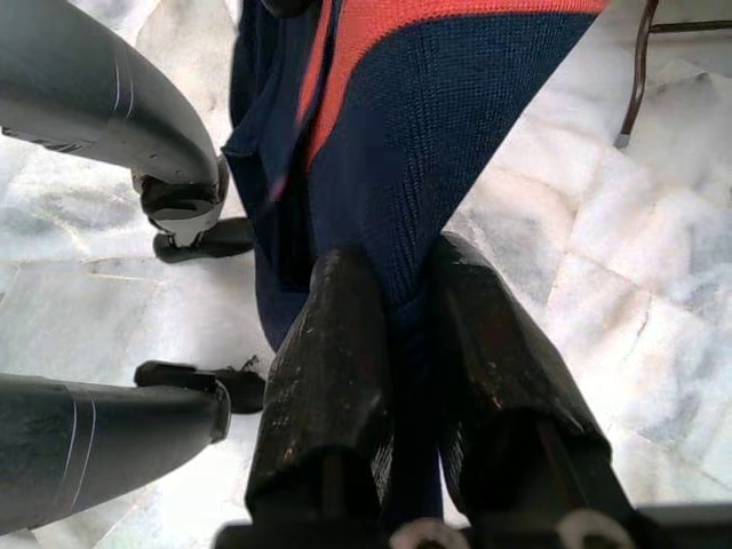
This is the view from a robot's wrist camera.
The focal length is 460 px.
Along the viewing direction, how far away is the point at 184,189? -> 43.9 centimeters.
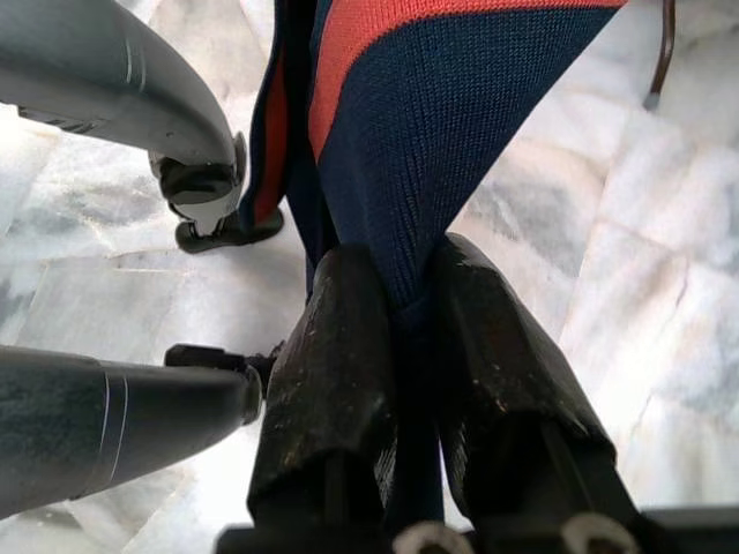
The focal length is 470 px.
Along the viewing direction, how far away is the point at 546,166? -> 88.8 centimeters.
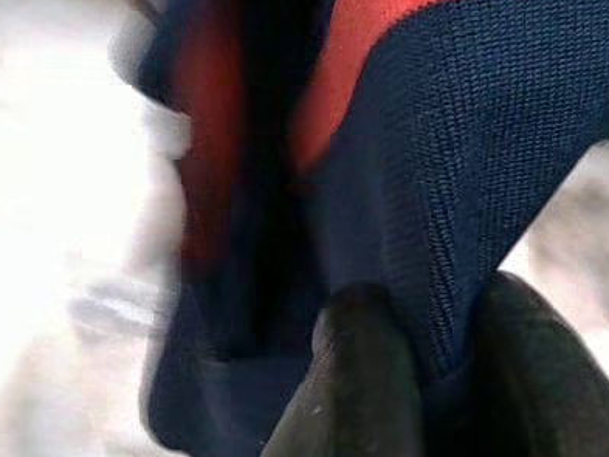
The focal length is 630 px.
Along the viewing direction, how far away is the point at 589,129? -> 7.6 centimeters.
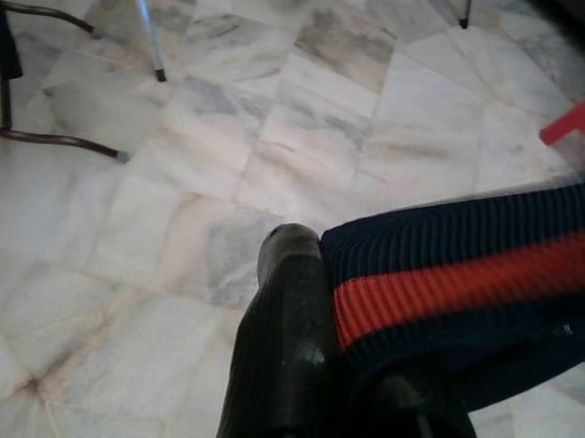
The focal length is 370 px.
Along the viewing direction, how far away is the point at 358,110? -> 100.6 centimeters.
